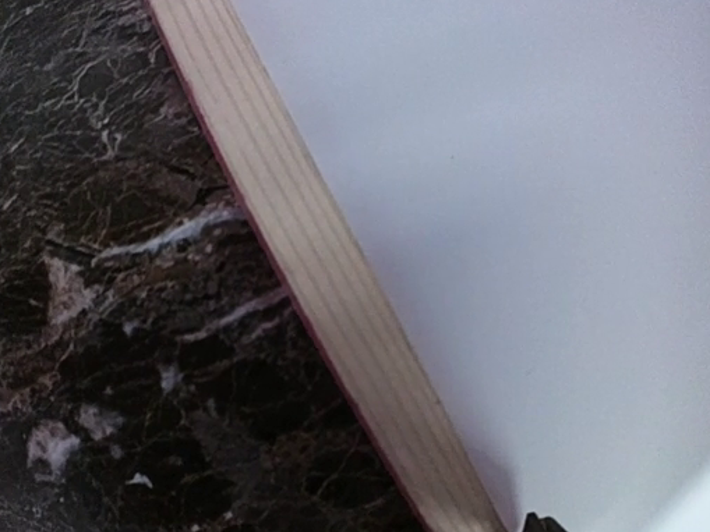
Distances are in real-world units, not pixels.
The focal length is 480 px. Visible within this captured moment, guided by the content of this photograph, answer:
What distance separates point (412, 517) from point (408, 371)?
0.149ft

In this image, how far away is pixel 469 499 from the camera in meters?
0.087

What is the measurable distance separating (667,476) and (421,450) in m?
0.094

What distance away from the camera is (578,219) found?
109 millimetres

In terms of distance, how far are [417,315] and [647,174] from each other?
80mm

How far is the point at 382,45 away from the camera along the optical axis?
102 mm

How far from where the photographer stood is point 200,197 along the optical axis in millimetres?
98

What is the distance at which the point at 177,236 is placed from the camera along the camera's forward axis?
96 mm

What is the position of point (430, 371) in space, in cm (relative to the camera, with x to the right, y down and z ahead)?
(1.6, 2.2, 9.9)

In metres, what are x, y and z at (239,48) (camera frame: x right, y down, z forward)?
(-0.022, -0.041, 0.081)

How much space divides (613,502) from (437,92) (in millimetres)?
120

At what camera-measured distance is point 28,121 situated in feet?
0.295

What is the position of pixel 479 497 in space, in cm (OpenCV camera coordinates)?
(2.5, 4.7, 8.8)

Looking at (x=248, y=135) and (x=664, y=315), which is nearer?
(x=248, y=135)

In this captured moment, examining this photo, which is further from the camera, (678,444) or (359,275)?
(678,444)

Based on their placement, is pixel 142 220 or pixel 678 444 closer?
pixel 142 220

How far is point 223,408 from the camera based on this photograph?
0.096 m

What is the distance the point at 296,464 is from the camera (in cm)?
9.9

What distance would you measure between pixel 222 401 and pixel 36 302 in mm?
47

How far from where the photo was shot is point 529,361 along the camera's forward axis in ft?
0.343

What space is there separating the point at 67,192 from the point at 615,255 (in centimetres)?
13.2
